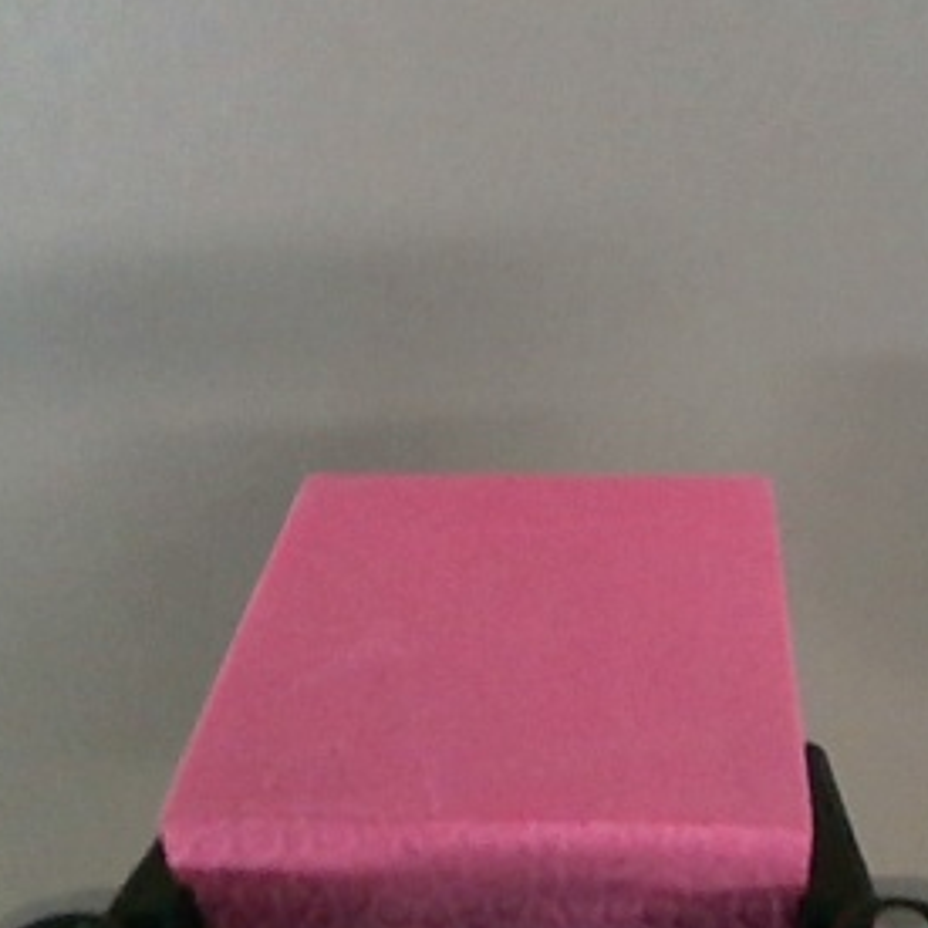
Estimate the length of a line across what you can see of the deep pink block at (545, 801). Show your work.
True size ≈ 5.9 cm
Edge pixels: (170, 801), (804, 801)
Size in the image = 804 - 170 = 634 px
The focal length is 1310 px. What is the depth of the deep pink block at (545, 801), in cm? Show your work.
Distance from the camera = focal length * true size / size in the image = 1310 * 5.9 / 634 = 12.2 cm
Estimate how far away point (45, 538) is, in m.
0.331
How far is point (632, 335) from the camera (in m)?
0.304
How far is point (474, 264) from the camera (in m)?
0.304
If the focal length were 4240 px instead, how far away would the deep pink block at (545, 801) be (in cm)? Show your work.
Distance from the camera = focal length * true size / size in the image = 4240 * 5.9 / 634 = 39.5 cm
